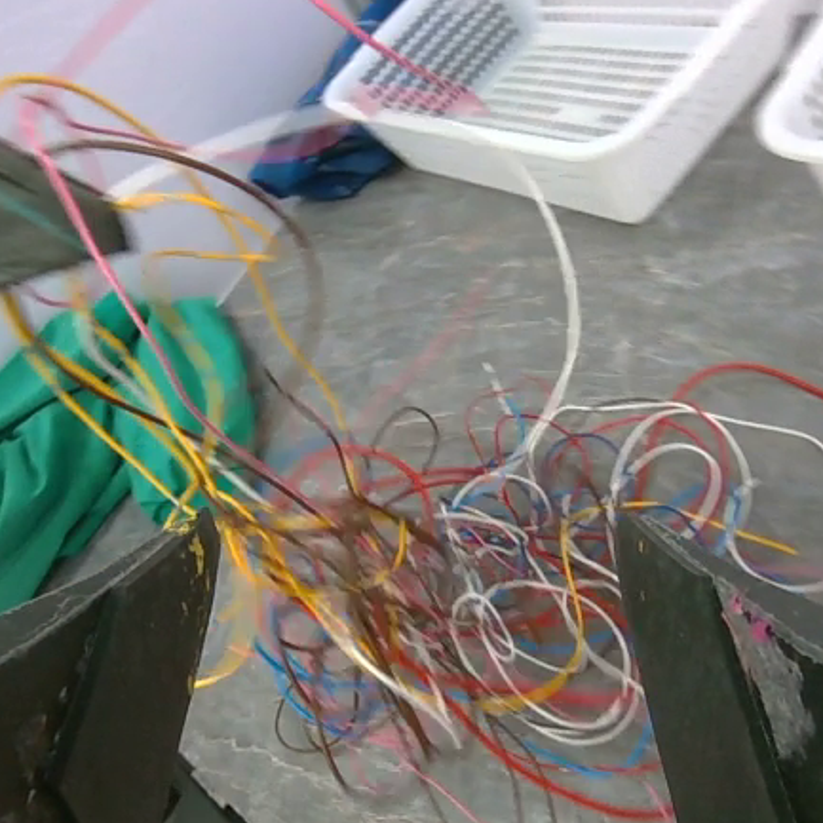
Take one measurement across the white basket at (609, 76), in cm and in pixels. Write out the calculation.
True size: about 35.0 cm
Edges: (325, 97), (749, 97)
Apparent size = 749 - 325 = 424 px
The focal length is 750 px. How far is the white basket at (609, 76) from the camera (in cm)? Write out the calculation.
Depth = focal length * true size / apparent size = 750 * 35.0 / 424 = 61.9 cm
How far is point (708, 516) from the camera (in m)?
0.40
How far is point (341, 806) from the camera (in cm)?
41.0
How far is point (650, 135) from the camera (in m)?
0.46
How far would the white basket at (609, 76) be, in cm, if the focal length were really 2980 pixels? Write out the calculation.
Depth = focal length * true size / apparent size = 2980 * 35.0 / 424 = 246.0 cm
